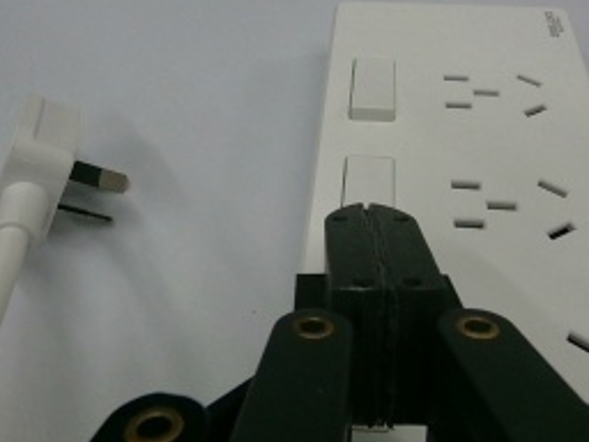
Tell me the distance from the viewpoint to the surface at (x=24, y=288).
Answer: roughly 0.155m
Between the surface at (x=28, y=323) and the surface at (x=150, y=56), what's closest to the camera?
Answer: the surface at (x=28, y=323)
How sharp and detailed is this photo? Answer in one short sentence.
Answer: The photo is somewhat soft and grainy, with little fine detail.
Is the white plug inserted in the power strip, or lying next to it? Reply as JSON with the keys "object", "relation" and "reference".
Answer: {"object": "white plug", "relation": "next to", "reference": "power strip"}
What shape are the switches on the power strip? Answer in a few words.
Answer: Rectangular
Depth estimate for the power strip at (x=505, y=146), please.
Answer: roughly 0.139m
